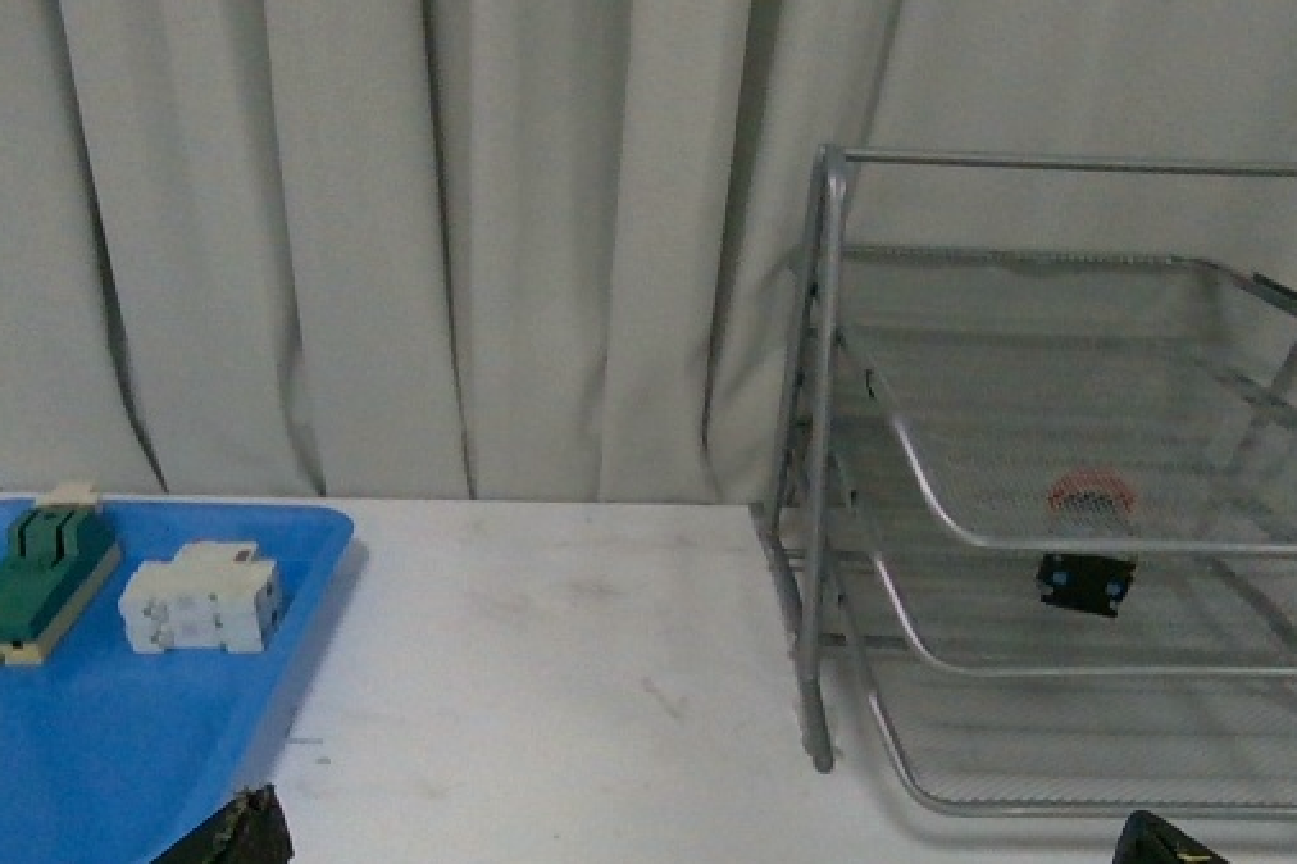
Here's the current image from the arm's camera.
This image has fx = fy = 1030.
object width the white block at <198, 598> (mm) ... 84
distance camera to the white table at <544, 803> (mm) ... 475
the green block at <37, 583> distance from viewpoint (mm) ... 576
